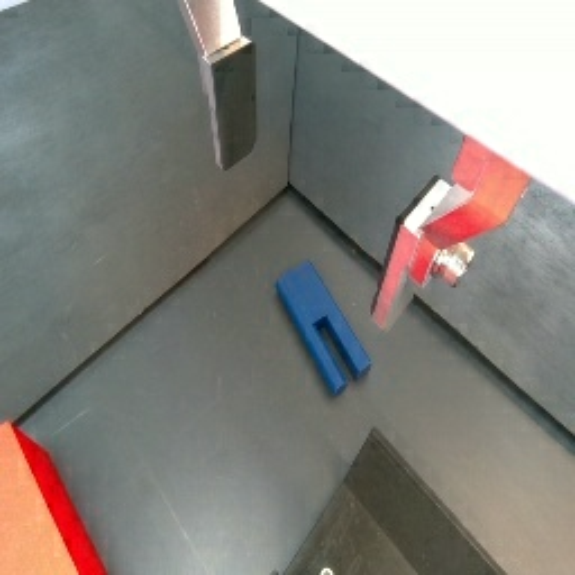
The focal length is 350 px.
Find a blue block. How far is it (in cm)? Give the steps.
Location: (306, 297)
Opposite edges: (303, 338), (342, 316)
Apparent span = √((342 − 303)² + (338 − 316)²) = 45 px
Physical span ≈ 3.9 cm
Depth = focal length × physical span ÷ apparent span = 350 × 3.9 ÷ 45 = 30.3 cm
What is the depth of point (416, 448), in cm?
28.1
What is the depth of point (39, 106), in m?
0.28
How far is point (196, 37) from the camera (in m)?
0.14
